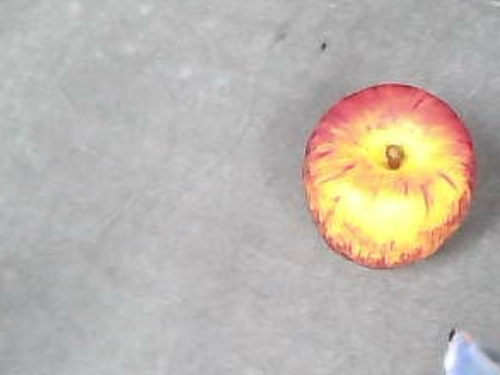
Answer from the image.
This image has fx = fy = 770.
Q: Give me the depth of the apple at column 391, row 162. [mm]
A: Estimated at 303 mm.
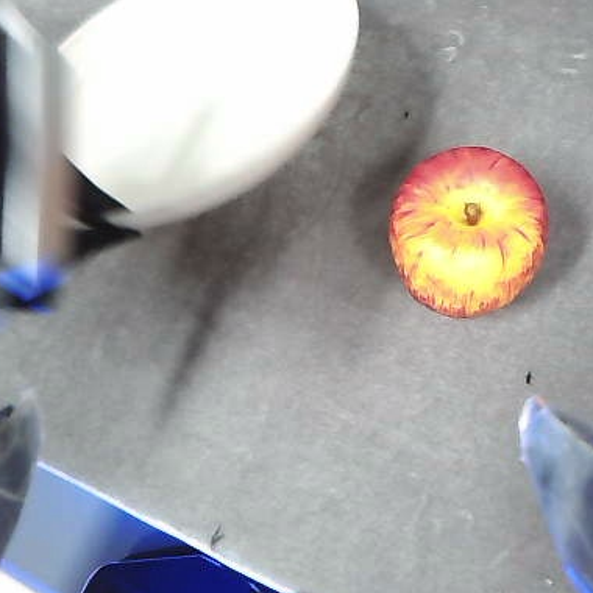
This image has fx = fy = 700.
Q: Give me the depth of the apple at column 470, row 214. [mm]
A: Estimated at 299 mm.
